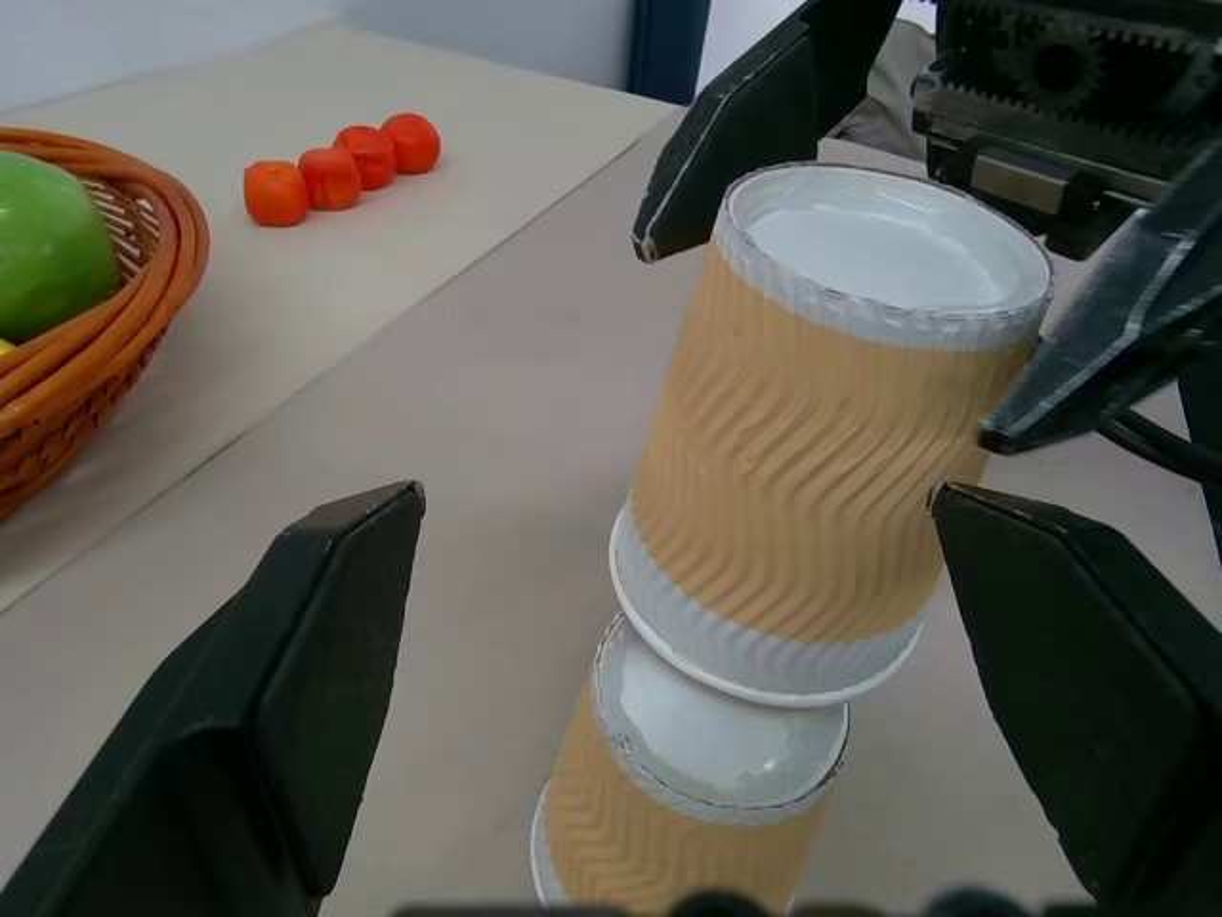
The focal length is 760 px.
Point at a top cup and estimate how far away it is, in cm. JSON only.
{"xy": [867, 306], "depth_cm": 10.4}
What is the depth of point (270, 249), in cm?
43.2
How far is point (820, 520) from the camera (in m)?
0.121
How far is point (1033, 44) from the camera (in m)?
0.129
